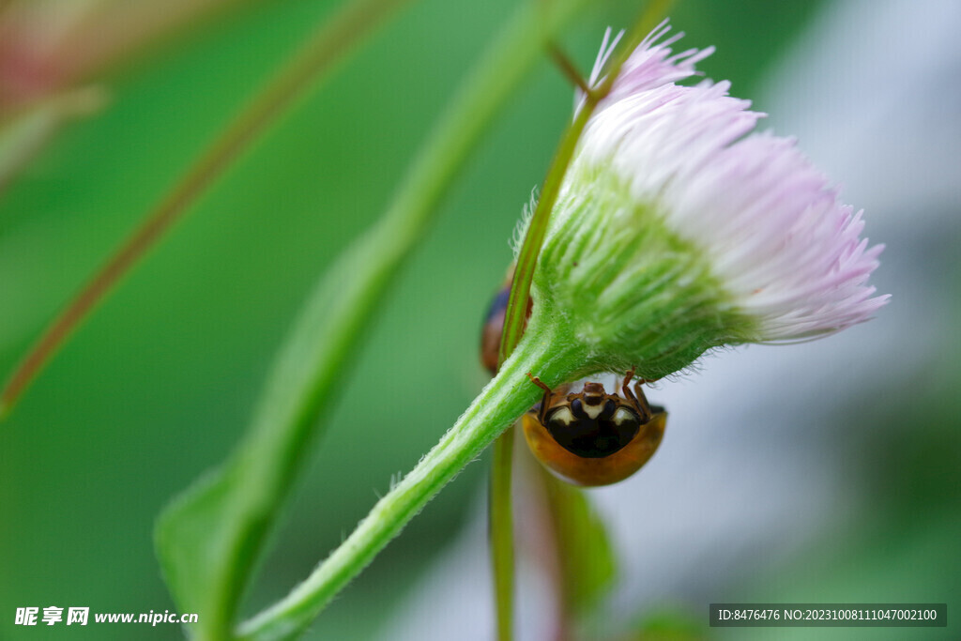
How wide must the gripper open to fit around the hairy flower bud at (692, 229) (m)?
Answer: 0.013 metres.
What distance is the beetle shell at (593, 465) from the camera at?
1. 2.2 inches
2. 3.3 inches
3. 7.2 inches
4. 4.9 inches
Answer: 1
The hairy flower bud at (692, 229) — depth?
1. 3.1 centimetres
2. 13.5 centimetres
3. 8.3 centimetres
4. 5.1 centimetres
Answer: 4
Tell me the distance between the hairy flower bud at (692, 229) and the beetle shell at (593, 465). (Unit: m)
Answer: 0.010 metres.
